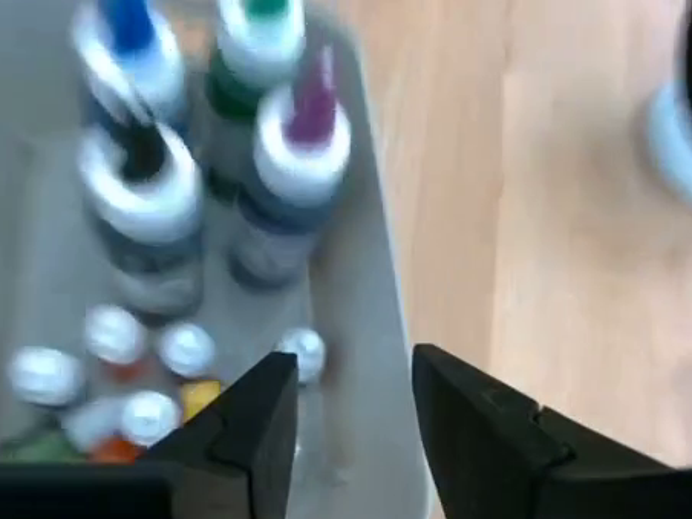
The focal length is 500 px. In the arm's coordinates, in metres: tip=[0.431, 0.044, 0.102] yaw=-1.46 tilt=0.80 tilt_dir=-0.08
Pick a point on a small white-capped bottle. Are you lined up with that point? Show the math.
Small white-capped bottle: pixel (46, 374)
Where the gripper would land, going straight down: (284, 426)
Error right in the picture ~ -0.083 m
Error up in the picture ~ 0.008 m
Picture right, in the arm's axes = (cos(yaw), sin(yaw)) = (cos(-1.46), sin(-1.46)) = (0.111, -0.994)
Picture up, in the arm's axes = (-sin(yaw), cos(yaw)) = (0.994, 0.111)
Move = error right * picture right + error up * picture up = -0.083 * (0.111, -0.994) + 0.008 * (0.994, 0.111) = (-0.001, 0.083) m
New position = tip + move = (0.431, 0.044) + (-0.001, 0.083) = (0.430, 0.127) m
Distance to move = sqrt((-0.001)**2 + 0.083**2) = 0.083 m
Lined up (within 0.02 m)? 0.083 >= 0.02, so no
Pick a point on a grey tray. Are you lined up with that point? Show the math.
Grey tray: pixel (28, 274)
Where the gripper would land, going straight down: (284, 426)
Error right in the picture ~ -0.109 m
Error up in the picture ~ 0.055 m
Picture right, in the arm's axes = (cos(yaw), sin(yaw)) = (cos(-1.46), sin(-1.46)) = (0.111, -0.994)
Picture up, in the arm's axes = (-sin(yaw), cos(yaw)) = (0.994, 0.111)
Move = error right * picture right + error up * picture up = -0.109 * (0.111, -0.994) + 0.055 * (0.994, 0.111) = (0.043, 0.114) m
New position = tip + move = (0.431, 0.044) + (0.043, 0.114) = (0.474, 0.158) m
Distance to move = sqrt(0.043**2 + 0.114**2) = 0.122 m
Lined up (within 0.02 m)? 0.122 >= 0.02, so no
